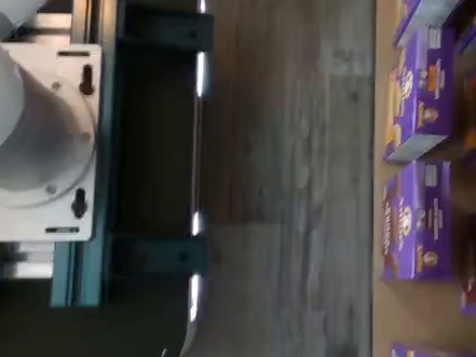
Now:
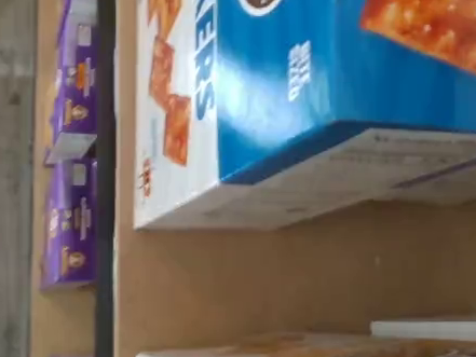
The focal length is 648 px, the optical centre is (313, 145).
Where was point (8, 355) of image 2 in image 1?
[350, 335]
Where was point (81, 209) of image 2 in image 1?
[433, 210]
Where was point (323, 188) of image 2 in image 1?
out of view
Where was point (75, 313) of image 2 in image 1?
[411, 303]
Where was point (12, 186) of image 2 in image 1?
[352, 178]
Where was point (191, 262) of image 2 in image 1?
out of view
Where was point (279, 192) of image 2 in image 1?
out of view
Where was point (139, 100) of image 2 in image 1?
out of view
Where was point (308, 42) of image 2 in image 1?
out of view
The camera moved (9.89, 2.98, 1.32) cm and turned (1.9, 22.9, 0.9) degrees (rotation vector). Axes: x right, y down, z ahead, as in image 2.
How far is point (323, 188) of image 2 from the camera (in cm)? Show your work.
Same point in image 1: out of view, so can't triangulate
Depth by eye ≈ 22.6 cm
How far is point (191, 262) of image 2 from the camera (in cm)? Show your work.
Same point in image 1: out of view, so can't triangulate
Depth by eye ≈ 32.9 cm
